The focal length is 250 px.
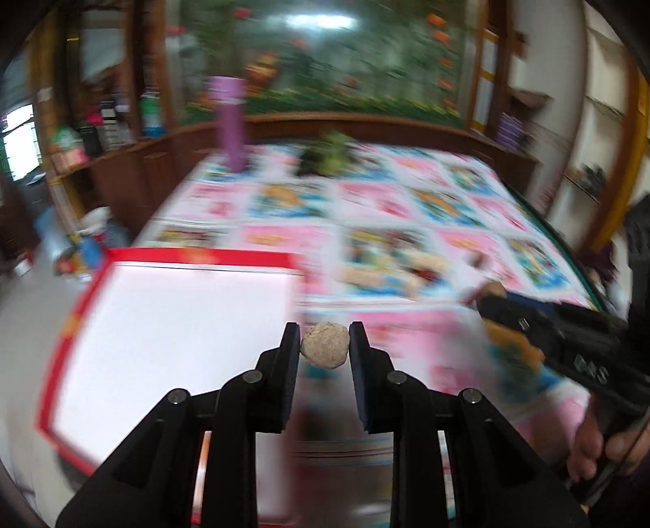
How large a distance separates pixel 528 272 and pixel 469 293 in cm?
15.6

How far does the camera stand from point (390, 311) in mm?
254

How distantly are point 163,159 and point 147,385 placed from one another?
1444 millimetres

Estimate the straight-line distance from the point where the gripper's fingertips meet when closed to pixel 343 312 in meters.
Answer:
0.12

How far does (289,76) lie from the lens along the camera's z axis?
3.391ft

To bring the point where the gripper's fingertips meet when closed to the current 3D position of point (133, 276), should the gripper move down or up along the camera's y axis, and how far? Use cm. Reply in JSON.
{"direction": "up", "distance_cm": 2.4}

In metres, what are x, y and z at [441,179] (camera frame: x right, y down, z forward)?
(0.284, -0.211, 0.520)

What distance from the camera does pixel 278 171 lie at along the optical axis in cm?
50.7

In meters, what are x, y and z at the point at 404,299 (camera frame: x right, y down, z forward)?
(0.090, 0.035, 0.265)

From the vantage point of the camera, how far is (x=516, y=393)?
172mm

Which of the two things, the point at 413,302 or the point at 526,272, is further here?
the point at 526,272

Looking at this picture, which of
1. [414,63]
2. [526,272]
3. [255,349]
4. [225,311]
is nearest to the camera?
[255,349]

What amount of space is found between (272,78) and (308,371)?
4.558 feet

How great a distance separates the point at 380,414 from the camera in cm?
6.9

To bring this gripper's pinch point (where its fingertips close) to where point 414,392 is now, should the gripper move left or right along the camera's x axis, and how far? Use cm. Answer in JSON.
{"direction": "right", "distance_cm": 3.1}

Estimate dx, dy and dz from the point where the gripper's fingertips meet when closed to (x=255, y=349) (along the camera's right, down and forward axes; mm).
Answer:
(-60, 39, 82)

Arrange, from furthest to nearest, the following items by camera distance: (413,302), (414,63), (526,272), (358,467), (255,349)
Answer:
(414,63) > (526,272) > (413,302) > (255,349) > (358,467)

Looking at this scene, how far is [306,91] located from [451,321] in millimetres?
1357

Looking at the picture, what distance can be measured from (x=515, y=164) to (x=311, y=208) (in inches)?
61.47

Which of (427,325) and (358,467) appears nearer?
(358,467)

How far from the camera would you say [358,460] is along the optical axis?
0.15 metres

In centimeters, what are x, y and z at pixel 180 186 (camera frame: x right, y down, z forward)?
(-89.1, -51.3, 132.7)

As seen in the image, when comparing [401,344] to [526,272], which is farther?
[526,272]

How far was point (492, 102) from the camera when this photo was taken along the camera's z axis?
109.2 centimetres

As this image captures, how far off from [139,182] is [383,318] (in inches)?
59.67

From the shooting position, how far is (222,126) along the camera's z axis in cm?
43.6

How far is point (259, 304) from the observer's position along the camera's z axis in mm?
252
